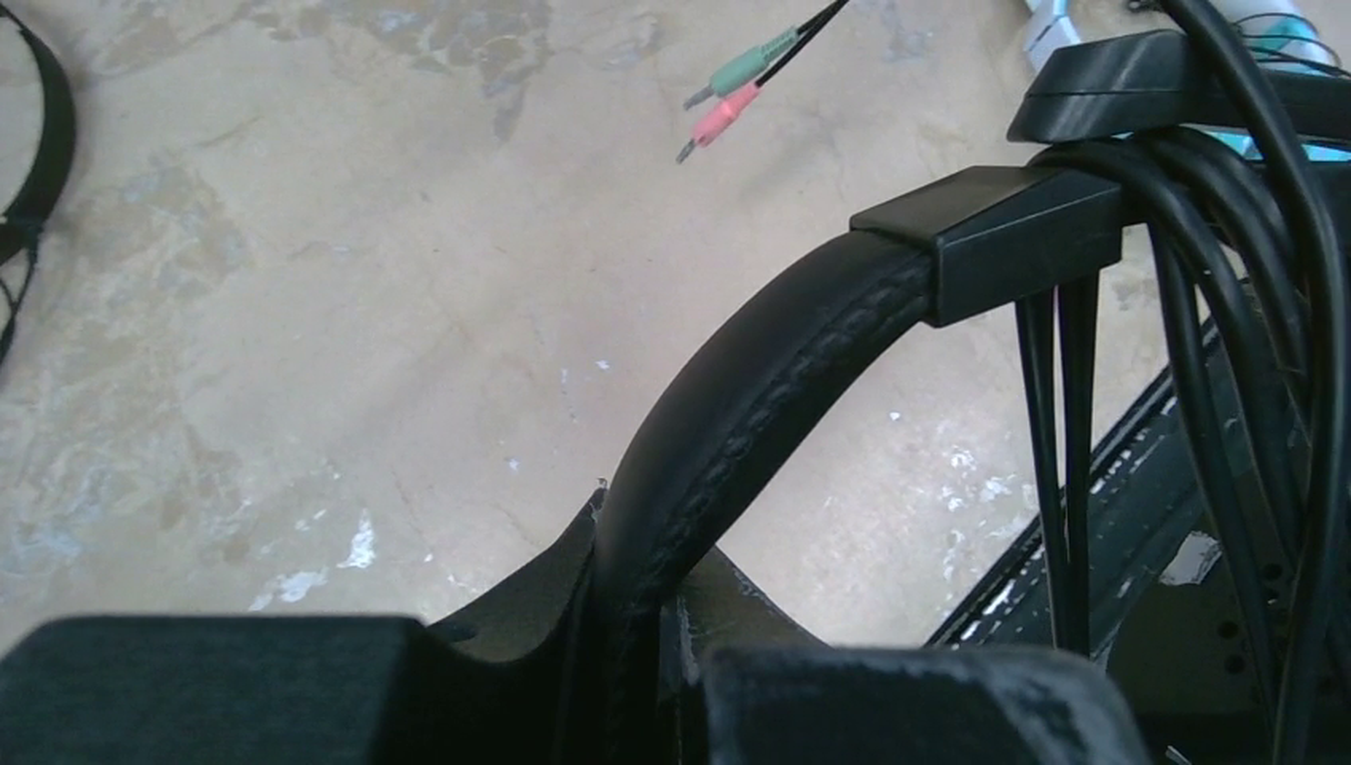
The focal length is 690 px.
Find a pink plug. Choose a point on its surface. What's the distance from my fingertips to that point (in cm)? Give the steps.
Where the fingertips would meet: pixel (649, 505), depth ≈ 14.8 cm
Pink plug: pixel (719, 118), depth ≈ 39.7 cm
Ahead = object depth - fingertip depth = 39.7 - 14.8 = 24.9 cm
Right of the fingertips ≈ 2.7 cm
Down from the fingertips ≈ -18.2 cm
Total distance = √(ahead² + right² + down²) = √(24.9² + 2.7² + (-18.2)²) = 31.0 cm
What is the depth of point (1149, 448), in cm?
39.3
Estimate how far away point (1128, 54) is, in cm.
7.9
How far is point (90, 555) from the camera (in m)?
0.338
